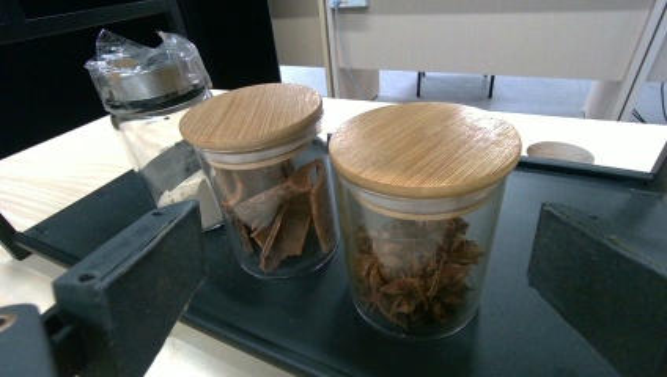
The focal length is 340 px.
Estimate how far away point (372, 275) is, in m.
0.142
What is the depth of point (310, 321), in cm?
16.5
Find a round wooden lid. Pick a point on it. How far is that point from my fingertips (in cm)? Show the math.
Where the fingertips would meet: at (360, 208), depth ≈ 11.2 cm
Round wooden lid: at (420, 150), depth ≈ 11.8 cm
Ahead = object depth − fingertip depth = 11.8 − 11.2 = 0.6 cm
Right of the fingertips ≈ 2.1 cm
Down from the fingertips ≈ -2.0 cm
Straight-line distance = √(ahead² + right² + down²) = √(0.6² + 2.1² + (-2.0)²) = 3.0 cm
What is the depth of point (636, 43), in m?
1.153
